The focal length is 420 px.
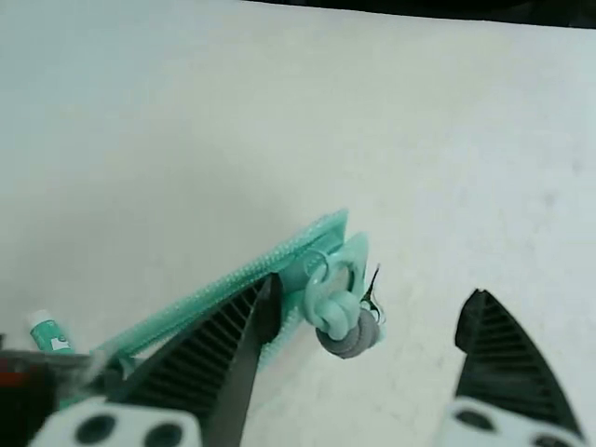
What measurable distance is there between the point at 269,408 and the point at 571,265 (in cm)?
22.7

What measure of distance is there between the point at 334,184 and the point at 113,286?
191 millimetres

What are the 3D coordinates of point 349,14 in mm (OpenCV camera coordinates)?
(35, -168, 339)

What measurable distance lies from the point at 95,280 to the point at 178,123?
14.3 cm

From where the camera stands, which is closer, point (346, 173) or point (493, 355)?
point (493, 355)

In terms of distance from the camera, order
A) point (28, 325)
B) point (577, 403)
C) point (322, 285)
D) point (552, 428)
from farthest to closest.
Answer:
point (28, 325), point (577, 403), point (322, 285), point (552, 428)

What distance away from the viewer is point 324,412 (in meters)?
0.29

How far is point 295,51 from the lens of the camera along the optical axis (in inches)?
13.46

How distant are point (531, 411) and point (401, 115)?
0.883 ft

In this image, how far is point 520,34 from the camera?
1.037ft

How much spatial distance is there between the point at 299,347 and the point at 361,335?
0.548ft

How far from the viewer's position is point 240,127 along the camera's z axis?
33.9 cm

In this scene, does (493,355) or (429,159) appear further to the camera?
(429,159)

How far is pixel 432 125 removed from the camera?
31.4cm

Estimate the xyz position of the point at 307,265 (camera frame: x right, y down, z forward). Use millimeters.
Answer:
(0, 14, 144)

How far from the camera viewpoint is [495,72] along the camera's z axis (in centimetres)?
31.4

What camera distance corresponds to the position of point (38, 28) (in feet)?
1.30

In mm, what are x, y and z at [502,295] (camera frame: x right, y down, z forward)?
(132, 49, 285)

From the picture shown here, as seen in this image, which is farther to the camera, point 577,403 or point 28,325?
point 28,325

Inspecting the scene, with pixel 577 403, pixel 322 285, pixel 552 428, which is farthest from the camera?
pixel 577 403

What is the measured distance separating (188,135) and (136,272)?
11.7 cm

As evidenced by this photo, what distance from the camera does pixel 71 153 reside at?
36.1 centimetres

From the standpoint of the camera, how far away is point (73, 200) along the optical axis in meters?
0.35
